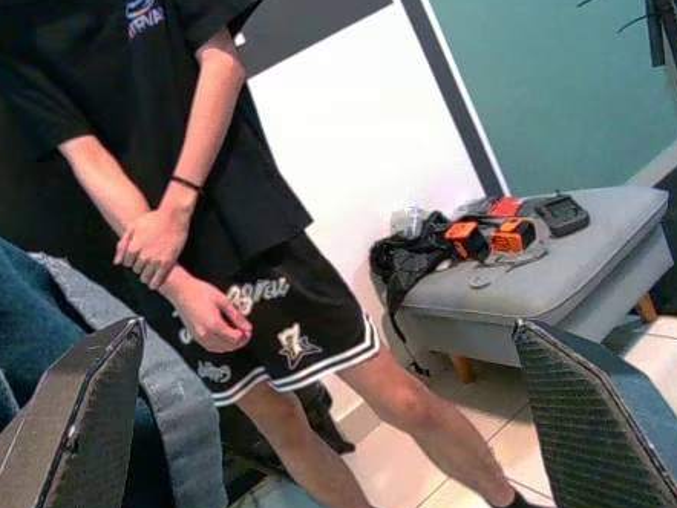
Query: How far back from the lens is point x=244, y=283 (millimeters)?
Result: 939 mm
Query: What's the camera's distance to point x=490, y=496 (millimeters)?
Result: 1061 mm
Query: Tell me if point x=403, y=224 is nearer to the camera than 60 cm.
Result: no
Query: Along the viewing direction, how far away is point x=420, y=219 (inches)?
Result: 61.2 in
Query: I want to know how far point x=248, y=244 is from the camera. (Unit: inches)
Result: 36.1 in
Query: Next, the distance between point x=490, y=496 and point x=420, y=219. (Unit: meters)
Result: 0.697 m
